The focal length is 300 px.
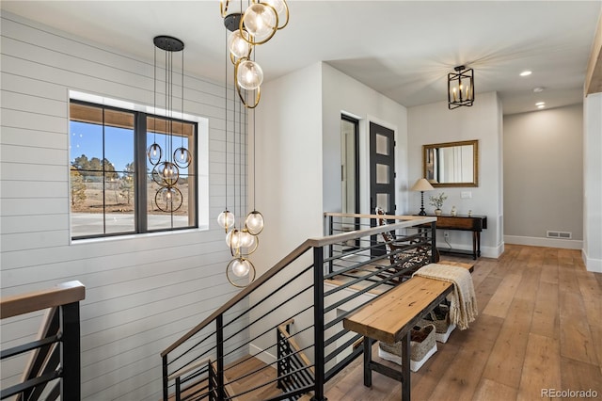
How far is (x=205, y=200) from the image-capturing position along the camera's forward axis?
4156 millimetres

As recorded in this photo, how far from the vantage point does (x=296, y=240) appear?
13.1 ft

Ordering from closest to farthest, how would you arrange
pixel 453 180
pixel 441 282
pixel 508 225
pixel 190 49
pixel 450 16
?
pixel 441 282 → pixel 450 16 → pixel 190 49 → pixel 453 180 → pixel 508 225

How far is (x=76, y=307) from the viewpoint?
1.01m

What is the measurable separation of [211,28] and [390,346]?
3.23m

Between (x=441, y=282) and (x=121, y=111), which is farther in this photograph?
(x=121, y=111)

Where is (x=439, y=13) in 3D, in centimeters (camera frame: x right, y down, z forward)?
(128, -172, 278)

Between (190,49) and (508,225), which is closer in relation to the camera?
(190,49)

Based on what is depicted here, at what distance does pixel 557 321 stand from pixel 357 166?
9.62 ft

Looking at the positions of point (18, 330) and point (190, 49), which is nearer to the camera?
point (18, 330)

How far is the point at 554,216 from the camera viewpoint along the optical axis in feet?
20.3

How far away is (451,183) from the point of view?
225 inches

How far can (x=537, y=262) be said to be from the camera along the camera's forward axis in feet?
16.5

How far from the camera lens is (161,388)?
367 centimetres

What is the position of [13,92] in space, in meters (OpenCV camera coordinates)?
(-2.55, -0.96, 2.68)

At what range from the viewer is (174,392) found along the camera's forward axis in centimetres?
378

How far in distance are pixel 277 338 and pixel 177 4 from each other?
389 centimetres

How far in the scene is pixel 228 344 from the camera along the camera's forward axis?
4355 mm

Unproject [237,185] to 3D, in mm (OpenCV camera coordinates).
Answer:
(-941, -216, 4473)

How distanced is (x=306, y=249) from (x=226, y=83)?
3438 mm

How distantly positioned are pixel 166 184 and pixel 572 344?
4270mm

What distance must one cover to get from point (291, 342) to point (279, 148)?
2646 mm

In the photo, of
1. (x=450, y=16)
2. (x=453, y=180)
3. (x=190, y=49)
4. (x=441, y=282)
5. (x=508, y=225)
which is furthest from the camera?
(x=508, y=225)
